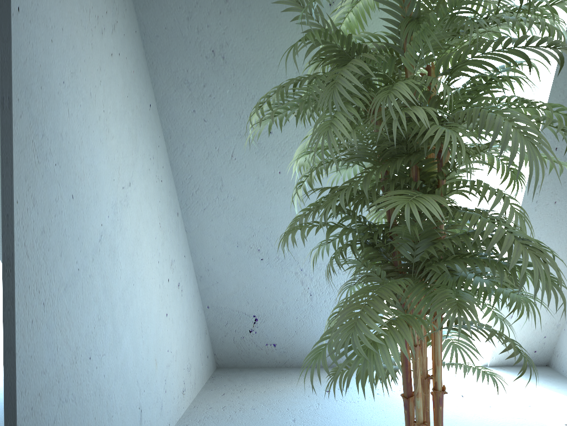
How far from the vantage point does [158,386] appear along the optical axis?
221 cm

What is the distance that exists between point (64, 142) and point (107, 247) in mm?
426

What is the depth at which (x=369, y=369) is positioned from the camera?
3.49ft

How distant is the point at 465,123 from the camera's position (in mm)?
1433

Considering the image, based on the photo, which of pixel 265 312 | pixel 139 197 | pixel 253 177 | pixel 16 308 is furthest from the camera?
pixel 265 312

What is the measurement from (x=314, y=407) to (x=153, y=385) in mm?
913

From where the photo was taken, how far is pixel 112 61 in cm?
182

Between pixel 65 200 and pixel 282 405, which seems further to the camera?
pixel 282 405

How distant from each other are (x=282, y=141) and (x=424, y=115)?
1.31 metres

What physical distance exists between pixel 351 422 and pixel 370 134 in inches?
64.5

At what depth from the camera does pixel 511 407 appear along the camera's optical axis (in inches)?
100

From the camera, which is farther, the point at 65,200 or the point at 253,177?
the point at 253,177

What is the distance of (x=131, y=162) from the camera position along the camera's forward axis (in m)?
1.97

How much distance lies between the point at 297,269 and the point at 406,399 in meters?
1.42

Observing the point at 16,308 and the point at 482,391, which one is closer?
the point at 16,308

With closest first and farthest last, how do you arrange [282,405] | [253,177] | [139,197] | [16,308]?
[16,308]
[139,197]
[253,177]
[282,405]

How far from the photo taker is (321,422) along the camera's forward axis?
2414mm

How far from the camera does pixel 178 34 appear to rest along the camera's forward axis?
2.11 meters

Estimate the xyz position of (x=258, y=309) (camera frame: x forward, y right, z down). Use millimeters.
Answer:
(3055, -153, 598)

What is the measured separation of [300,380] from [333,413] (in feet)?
1.86

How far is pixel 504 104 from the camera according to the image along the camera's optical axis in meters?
1.39

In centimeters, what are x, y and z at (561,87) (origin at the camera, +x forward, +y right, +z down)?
(217, 123, -55)

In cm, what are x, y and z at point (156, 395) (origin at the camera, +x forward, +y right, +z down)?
(219, -56, 81)
